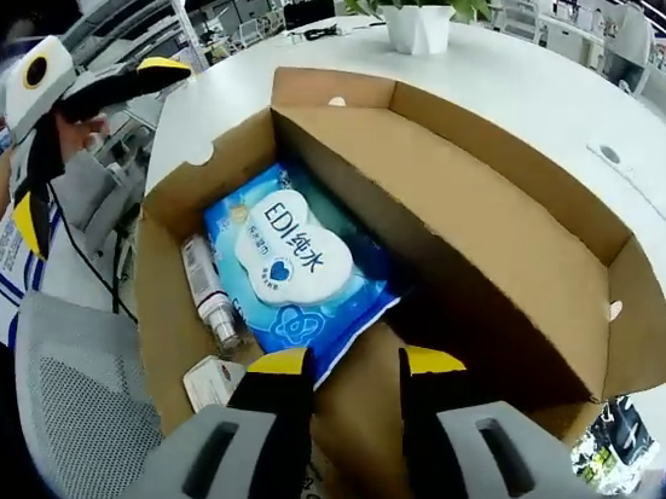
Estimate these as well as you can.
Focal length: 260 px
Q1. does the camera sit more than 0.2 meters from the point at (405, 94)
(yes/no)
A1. yes

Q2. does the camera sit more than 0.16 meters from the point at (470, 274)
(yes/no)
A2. no

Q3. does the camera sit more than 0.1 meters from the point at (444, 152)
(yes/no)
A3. yes

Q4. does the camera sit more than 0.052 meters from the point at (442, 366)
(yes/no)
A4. yes

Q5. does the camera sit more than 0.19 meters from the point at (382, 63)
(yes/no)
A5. yes

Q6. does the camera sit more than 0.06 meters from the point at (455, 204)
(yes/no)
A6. yes

